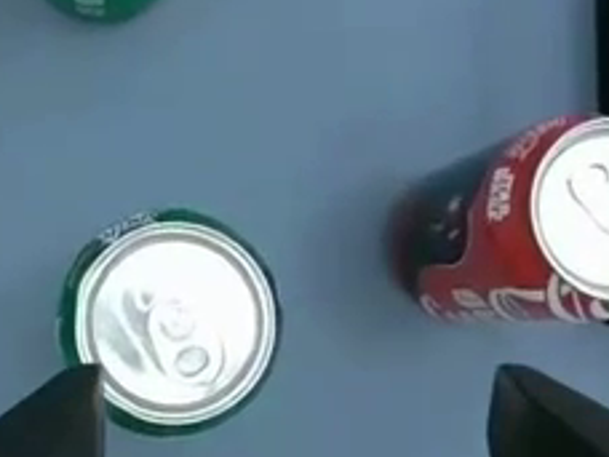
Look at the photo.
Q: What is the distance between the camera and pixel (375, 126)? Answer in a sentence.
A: The distance between the lens and pixel (375, 126) is 37.0 centimeters.
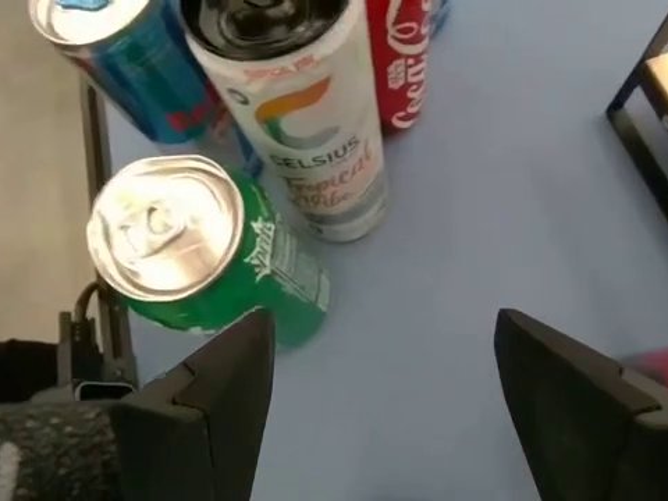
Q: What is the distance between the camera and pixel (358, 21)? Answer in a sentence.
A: The distance between the lens and pixel (358, 21) is 13.2 centimeters.
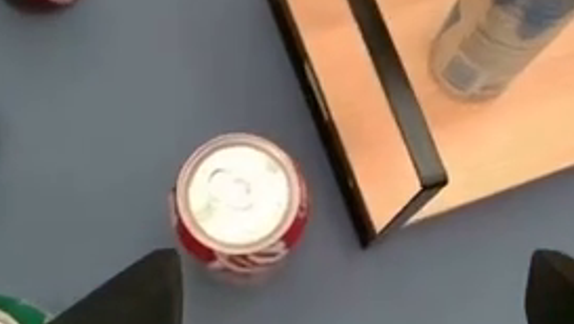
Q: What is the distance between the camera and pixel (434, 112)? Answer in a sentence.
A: The distance between the lens and pixel (434, 112) is 40.8 centimeters.
